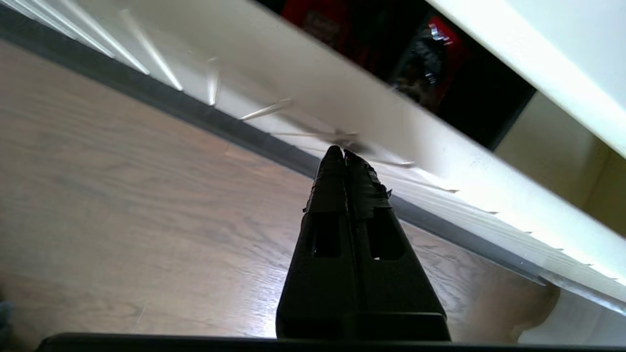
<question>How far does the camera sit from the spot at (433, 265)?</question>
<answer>Maybe 65.0 centimetres.</answer>
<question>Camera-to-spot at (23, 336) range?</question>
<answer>Somewhere near 43.5 centimetres.</answer>
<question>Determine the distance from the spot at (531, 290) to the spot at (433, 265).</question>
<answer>Around 31.5 centimetres, point to point.</answer>
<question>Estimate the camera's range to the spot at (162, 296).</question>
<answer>Around 48.7 centimetres.</answer>
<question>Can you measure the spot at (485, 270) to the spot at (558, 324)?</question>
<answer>I'd say 22.6 centimetres.</answer>
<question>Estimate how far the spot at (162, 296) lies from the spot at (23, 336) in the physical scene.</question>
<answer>approx 18.0 centimetres</answer>
